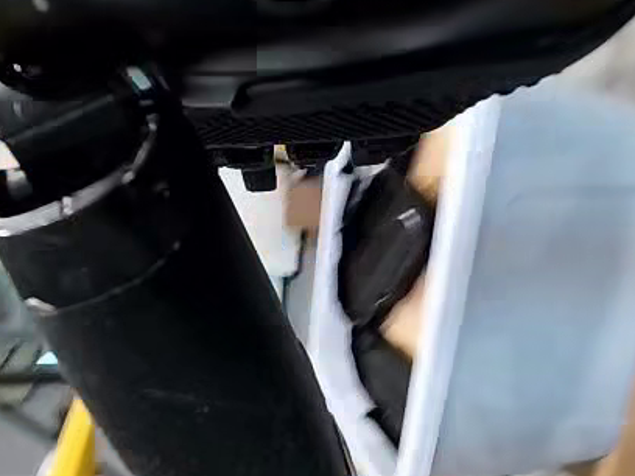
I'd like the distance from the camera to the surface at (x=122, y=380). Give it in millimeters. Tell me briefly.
The range from the camera to the surface at (x=122, y=380) is 61 mm.
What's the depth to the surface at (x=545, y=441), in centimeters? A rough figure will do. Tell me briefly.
The range from the camera to the surface at (x=545, y=441) is 58 cm.
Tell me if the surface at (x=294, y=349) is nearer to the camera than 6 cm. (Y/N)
N.
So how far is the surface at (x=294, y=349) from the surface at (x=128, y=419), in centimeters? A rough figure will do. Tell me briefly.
The surface at (x=294, y=349) and the surface at (x=128, y=419) are 3 cm apart.
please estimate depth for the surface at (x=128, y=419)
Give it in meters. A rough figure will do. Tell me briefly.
The range from the camera to the surface at (x=128, y=419) is 0.06 m.
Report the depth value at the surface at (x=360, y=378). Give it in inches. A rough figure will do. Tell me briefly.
Measured from the camera, the surface at (x=360, y=378) is 30 in away.
